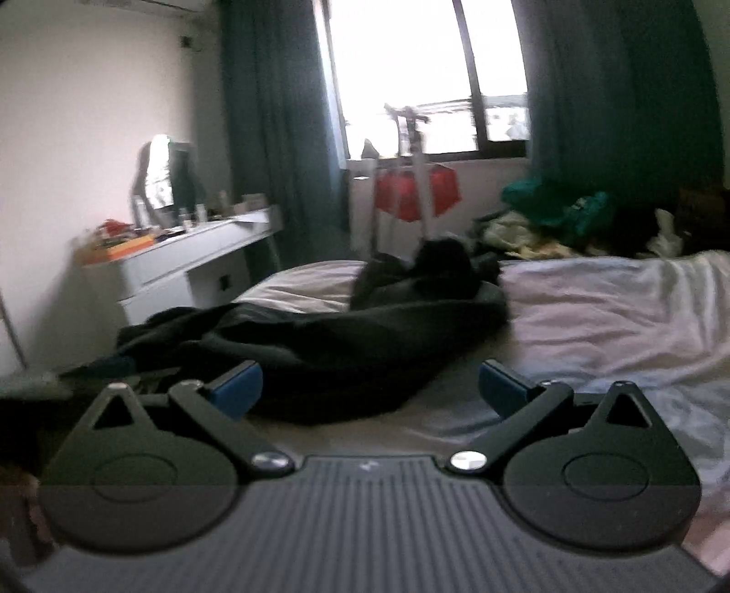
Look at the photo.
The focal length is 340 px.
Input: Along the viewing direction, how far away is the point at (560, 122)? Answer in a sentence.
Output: In this image, the depth of the point at (560, 122) is roughly 136.4 centimeters.
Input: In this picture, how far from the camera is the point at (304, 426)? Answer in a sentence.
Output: The estimated depth of the point at (304, 426) from the camera is 36.0 centimeters.
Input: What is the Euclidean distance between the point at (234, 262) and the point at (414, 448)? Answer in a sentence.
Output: The distance separating the point at (234, 262) and the point at (414, 448) is roughly 215.0 centimeters.
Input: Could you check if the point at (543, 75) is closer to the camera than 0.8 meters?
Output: No
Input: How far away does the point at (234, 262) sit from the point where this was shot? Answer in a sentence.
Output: Looking through the camera, the point at (234, 262) is about 219.3 centimeters away.
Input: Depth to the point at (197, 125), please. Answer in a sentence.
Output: The estimated depth of the point at (197, 125) from the camera is 186.2 centimeters.
